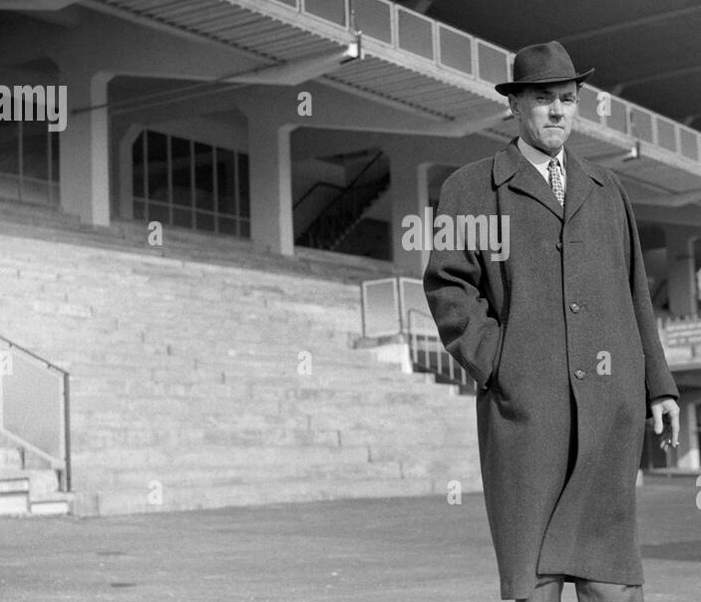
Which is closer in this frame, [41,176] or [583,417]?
[583,417]

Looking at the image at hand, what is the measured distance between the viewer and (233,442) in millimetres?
18643

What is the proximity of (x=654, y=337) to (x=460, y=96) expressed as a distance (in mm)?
25360

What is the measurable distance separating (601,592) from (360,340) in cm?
2155

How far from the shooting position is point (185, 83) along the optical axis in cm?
3039

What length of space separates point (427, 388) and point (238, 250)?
26.0ft

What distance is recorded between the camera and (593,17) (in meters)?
36.3

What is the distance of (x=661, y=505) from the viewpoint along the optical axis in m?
17.6

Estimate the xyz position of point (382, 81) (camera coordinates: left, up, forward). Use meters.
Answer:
(-0.60, 4.15, 28.04)

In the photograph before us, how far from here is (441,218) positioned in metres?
4.24

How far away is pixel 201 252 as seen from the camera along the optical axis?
89.9ft

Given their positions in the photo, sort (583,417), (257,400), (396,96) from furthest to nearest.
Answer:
1. (396,96)
2. (257,400)
3. (583,417)

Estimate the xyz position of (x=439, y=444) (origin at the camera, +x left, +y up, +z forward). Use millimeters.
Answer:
(-1314, -2117, 21993)

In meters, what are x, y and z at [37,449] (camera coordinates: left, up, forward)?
(3.09, -1.46, 15.00)

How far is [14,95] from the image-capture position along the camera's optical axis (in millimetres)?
31406

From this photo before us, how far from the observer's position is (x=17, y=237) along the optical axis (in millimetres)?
22695

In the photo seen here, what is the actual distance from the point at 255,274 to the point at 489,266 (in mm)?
23526

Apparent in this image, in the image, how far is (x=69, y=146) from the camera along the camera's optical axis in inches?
1115

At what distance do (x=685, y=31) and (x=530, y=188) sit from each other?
3506 cm

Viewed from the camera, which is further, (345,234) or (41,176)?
(345,234)

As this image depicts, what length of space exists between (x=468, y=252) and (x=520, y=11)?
107 feet

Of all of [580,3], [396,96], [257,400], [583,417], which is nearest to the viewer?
[583,417]

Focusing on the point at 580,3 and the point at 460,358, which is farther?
the point at 580,3
